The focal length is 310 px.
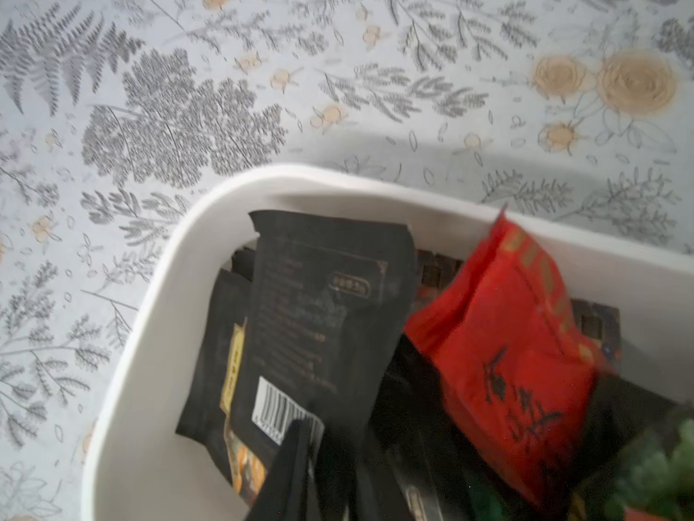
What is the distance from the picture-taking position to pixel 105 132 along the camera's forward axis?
0.709 ft

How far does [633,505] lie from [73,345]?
271 millimetres

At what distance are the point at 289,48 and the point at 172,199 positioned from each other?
128 millimetres

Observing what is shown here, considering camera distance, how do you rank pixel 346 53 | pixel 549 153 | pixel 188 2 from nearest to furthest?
pixel 549 153 → pixel 346 53 → pixel 188 2

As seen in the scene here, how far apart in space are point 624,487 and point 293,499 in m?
0.098

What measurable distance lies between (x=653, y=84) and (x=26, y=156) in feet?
1.375

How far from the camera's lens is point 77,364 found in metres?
0.183

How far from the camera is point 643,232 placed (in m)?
0.174

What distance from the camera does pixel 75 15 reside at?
0.798ft

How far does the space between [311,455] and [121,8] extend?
1.100 ft

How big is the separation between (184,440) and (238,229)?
98mm

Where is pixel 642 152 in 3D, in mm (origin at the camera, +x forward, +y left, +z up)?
(183, -163, 56)

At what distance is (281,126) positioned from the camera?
8.06 inches

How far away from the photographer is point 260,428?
0.357 ft

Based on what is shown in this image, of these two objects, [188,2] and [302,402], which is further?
[188,2]

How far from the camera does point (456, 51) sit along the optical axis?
206 millimetres

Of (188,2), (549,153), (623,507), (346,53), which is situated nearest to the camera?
(623,507)

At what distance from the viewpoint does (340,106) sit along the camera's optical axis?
204 mm

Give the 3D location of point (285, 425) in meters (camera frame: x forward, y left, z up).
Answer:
(0.100, 0.020, -0.049)

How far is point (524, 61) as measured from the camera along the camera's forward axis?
0.657 feet

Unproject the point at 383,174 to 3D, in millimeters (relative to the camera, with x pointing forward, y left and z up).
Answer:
(192, -21, 49)

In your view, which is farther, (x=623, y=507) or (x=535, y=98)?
(x=535, y=98)
